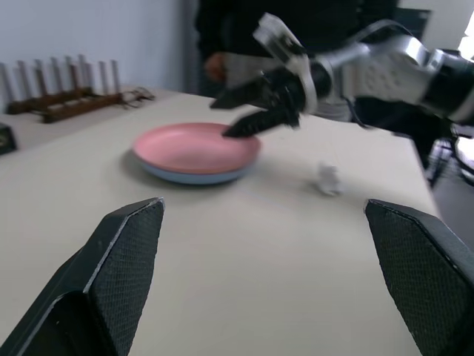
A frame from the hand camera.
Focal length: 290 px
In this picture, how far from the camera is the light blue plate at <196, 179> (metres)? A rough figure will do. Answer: Its depth is about 0.37 metres.
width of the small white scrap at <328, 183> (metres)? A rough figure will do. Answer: That'd be about 0.03 metres.
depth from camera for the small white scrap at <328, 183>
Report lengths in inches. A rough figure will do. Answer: About 16 inches.
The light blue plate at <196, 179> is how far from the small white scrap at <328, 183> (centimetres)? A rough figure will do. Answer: I'd say 19 centimetres.
